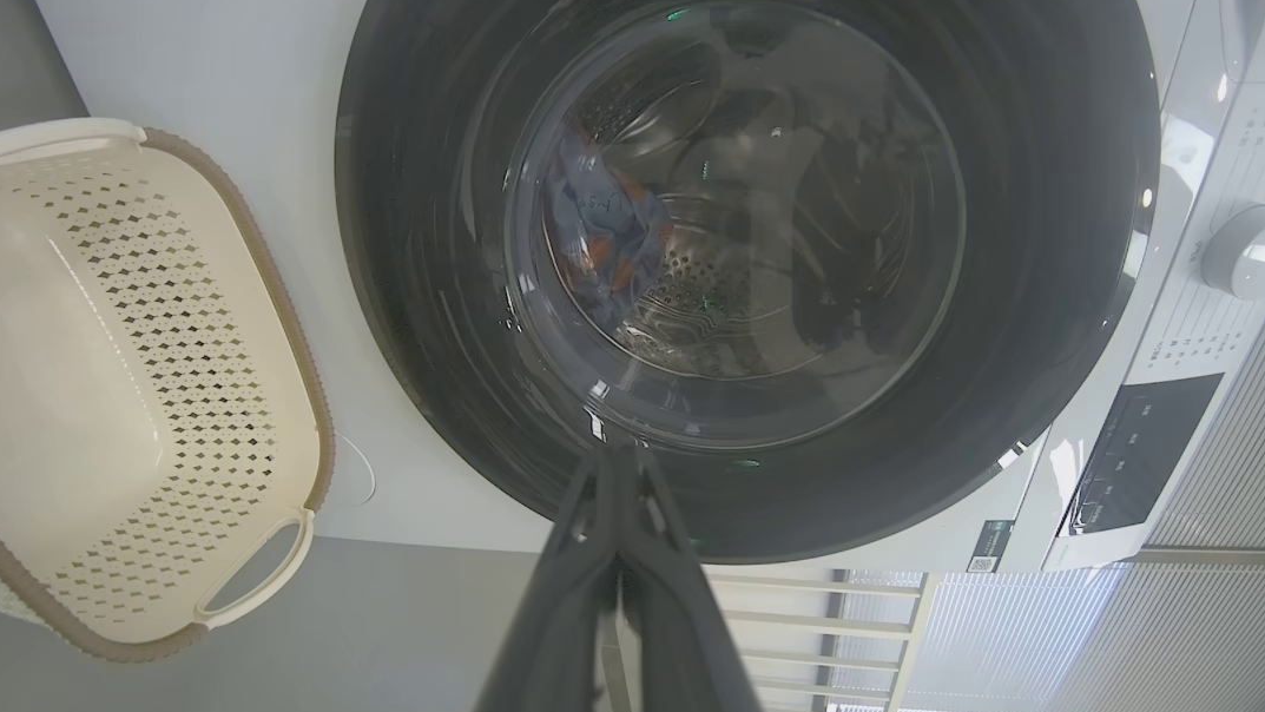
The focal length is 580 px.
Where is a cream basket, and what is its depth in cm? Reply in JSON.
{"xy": [107, 437], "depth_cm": 41.9}
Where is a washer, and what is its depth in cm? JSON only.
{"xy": [333, 66], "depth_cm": 34.1}
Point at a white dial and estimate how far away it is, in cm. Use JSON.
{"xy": [1260, 243], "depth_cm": 30.6}
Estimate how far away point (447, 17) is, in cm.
29.0
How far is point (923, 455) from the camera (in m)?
0.38
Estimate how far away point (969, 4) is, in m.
0.26
